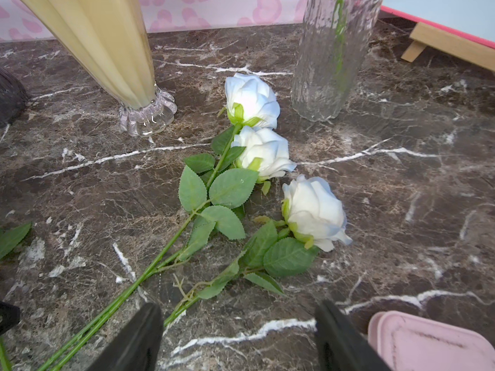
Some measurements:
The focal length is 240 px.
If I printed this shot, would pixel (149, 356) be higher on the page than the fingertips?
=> no
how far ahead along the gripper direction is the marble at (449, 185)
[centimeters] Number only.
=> 19.4
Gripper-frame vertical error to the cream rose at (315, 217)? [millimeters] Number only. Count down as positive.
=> 46
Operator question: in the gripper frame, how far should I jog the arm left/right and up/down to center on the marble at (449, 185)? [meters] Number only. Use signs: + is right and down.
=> (0.259, 0.045)
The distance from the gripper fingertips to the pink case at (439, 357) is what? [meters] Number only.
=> 0.205
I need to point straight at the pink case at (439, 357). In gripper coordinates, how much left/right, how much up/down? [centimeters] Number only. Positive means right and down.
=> (16.3, 11.4)
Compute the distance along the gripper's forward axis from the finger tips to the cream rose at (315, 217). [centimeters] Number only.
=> 13.0
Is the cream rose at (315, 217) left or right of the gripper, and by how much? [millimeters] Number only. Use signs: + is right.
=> 78
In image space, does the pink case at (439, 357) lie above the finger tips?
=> no
